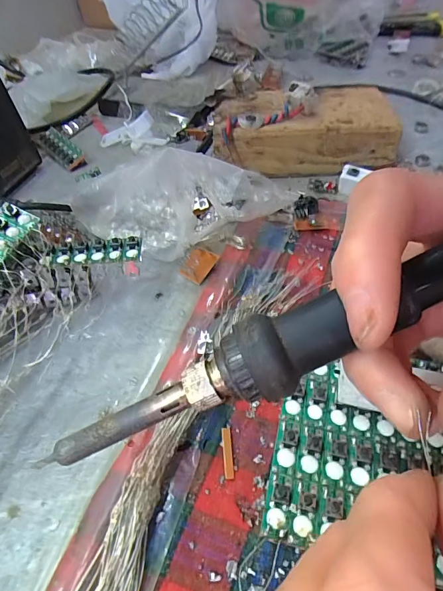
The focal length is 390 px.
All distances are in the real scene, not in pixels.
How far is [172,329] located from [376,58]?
497 millimetres

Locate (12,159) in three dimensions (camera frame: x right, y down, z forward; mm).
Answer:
(-169, -110, 318)

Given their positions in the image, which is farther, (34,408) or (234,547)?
(34,408)

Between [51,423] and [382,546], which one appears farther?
[51,423]

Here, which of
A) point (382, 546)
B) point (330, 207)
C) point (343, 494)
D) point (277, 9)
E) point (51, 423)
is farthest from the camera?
point (277, 9)

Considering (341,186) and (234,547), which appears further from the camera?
(341,186)

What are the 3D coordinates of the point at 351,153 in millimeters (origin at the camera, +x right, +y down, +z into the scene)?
(103, -112, 312)

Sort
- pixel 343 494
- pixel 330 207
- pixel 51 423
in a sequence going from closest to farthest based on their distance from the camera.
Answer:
1. pixel 343 494
2. pixel 51 423
3. pixel 330 207

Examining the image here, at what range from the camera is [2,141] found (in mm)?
306

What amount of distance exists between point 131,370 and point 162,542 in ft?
0.27

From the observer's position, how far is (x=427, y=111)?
0.40 meters

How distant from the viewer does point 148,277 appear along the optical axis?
0.826 feet

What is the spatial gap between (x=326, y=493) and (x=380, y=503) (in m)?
0.08

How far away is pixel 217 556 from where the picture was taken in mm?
146

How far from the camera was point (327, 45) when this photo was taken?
0.51 metres

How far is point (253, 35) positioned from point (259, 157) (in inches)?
11.79

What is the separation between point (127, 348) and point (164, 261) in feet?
0.23

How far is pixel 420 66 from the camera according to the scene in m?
0.49

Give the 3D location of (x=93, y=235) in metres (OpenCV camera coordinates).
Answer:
(-0.091, -0.042, 0.277)

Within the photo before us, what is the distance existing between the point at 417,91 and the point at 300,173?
21.4cm

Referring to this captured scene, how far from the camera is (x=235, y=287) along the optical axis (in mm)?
224

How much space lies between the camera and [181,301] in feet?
0.77

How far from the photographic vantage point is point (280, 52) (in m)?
0.51
